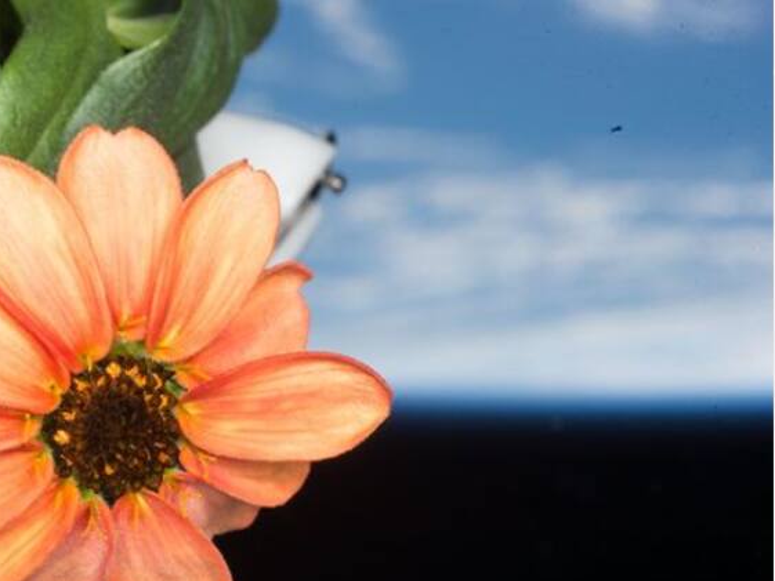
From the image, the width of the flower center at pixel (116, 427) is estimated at 1.5 centimetres.
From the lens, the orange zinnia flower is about 30.3 centimetres away.
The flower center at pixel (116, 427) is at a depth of 30.1 centimetres.
